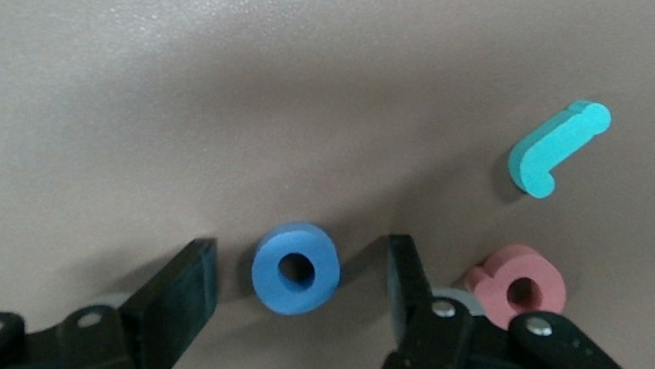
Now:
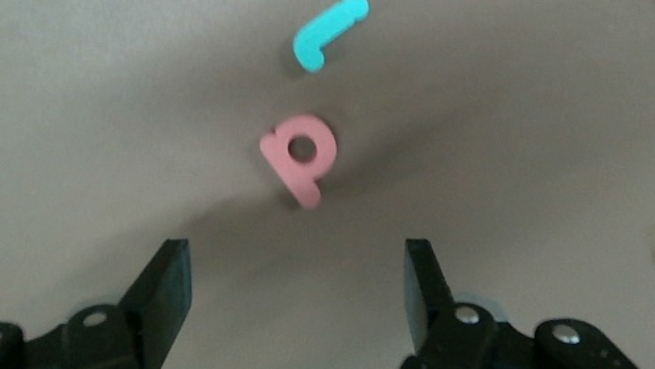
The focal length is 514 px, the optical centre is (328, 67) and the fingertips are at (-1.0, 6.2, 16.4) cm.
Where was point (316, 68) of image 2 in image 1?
[543, 194]
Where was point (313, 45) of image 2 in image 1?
[542, 166]
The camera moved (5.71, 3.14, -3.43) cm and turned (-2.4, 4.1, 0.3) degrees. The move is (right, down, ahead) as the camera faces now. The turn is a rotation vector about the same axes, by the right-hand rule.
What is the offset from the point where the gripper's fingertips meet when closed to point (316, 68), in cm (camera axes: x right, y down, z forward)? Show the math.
Match in image 1: (543, 194)
Lens distortion: small
Corrected for the turn = (543, 194) rotated by (2.4, -4.1, -0.3) degrees = (500, 167)
Disparity in x = 500 - 316 = 184 px
Pixels from centre = 500 - 328 = 172 px
Depth = (focal length * move right - pixels from centre * move ahead) / disparity = (514 * 5.71 - 172 * (-3.43)) / 184 = (2934.94 - (-589.96)) / 184 = 3524.9 / 184 = 19.2 cm
Right of the camera = (x - centre x) * depth / focal length = (316 - 328) * 19.2 / 514 = -0.4 cm
Down from the camera = (y - centre y) * depth / focal length = (68 - 67) * 19.2 / 514 = 0.0 cm
From the fingertips = (right, down, depth) - fingertips = (-0.4, 0.0, 19.2) - (-1.0, 6.2, 16.4) = (0.6, -6.2, 2.8) cm
Between the fingers? no
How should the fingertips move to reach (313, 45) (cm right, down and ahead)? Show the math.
Match in image 1: (542, 166)
Lens distortion: small
Corrected for the turn = (542, 166) rotated by (2.4, -4.1, -0.3) degrees = (499, 141)
Disparity in x = 499 - 313 = 186 px
Pixels from centre = 499 - 328 = 171 px
Depth = (focal length * move right - pixels from centre * move ahead) / disparity = (514 * 5.71 - 171 * (-3.43)) / 186 = (2934.94 - (-586.53)) / 186 = 3521.47 / 186 = 18.9 cm
Right of the camera = (x - centre x) * depth / focal length = (313 - 328) * 18.9 / 514 = -0.6 cm
Down from the camera = (y - centre y) * depth / focal length = (45 - 67) * 18.9 / 514 = -0.8 cm
From the fingertips = (right, down, depth) - fingertips = (-0.6, -0.8, 18.9) - (-1.0, 6.2, 16.4) = (0.4, -7.0, 2.5) cm
Between the fingers? no
